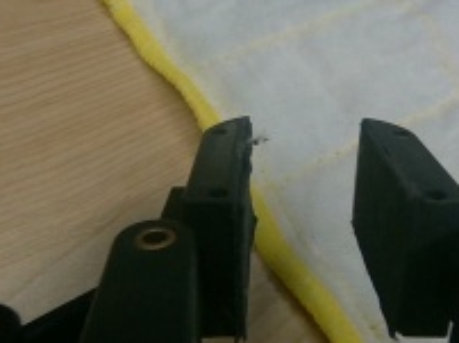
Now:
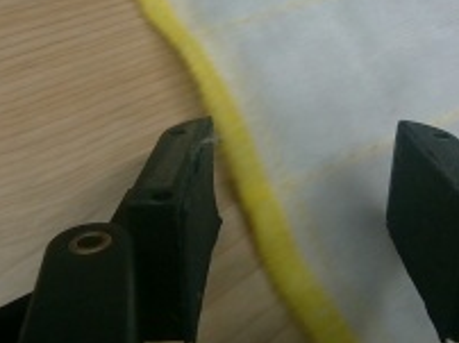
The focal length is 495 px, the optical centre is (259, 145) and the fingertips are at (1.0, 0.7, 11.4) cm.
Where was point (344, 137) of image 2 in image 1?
[313, 146]
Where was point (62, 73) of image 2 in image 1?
[77, 108]
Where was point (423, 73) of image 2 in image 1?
[371, 92]
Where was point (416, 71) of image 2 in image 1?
[366, 91]
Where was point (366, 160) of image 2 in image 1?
[331, 164]
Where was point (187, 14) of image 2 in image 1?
[176, 55]
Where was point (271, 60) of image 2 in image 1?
[250, 88]
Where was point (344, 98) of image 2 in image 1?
[311, 115]
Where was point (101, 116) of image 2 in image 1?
[113, 141]
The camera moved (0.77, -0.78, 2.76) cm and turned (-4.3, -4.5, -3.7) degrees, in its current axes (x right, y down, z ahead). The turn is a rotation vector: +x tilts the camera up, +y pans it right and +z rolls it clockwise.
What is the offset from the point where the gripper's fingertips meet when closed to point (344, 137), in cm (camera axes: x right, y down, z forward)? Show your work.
Same point in image 1: (313, 146)
Lens distortion: small
Corrected for the turn = (313, 146) rotated by (4.3, 4.5, 3.7) degrees = (354, 113)
Disparity in y = 113 - 137 = -24 px
Pixels from centre = 113 - 145 = -32 px
Depth = (focal length · move down - pixels from centre · move ahead) / disparity = (495 · (-0.78) - (-32) · 2.76) / (-24) = (-386.1 - (-88.32)) / (-24) = -297.78 / (-24) = 12.4 cm
Right of the camera = (x - centre x) · depth / focal length = (344 - 259) · 12.4 / 495 = 2.1 cm
Down from the camera = (y - centre y) · depth / focal length = (137 - 145) · 12.4 / 495 = -0.2 cm
From the fingertips = (right, down, depth) - fingertips = (2.1, -0.2, 12.4) - (1.0, 0.7, 11.4) = (1.1, -0.9, 1.0) cm
Would the fingertips close on that exact spot? maybe
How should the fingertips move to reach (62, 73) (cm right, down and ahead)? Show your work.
Same point in image 1: (77, 108)
Lens distortion: small
Corrected for the turn = (77, 108) rotated by (4.3, 4.5, 3.7) degrees = (122, 61)
Disparity in x = 122 - 62 = 60 px
Pixels from centre = 122 - 259 = -137 px
Depth = (focal length · move right - pixels from centre · move ahead) / disparity = (495 · 0.77 - (-137) · 2.76) / 60 = (381.15 - (-378.12)) / 60 = 759.27 / 60 = 12.7 cm
Right of the camera = (x - centre x) · depth / focal length = (62 - 259) · 12.7 / 495 = -5.1 cm
Down from the camera = (y - centre y) · depth / focal length = (73 - 145) · 12.7 / 495 = -1.8 cm
From the fingertips = (right, down, depth) - fingertips = (-5.1, -1.8, 12.7) - (1.0, 0.7, 11.4) = (-6.1, -2.5, 1.3) cm
Would the fingertips close on that exact spot? no
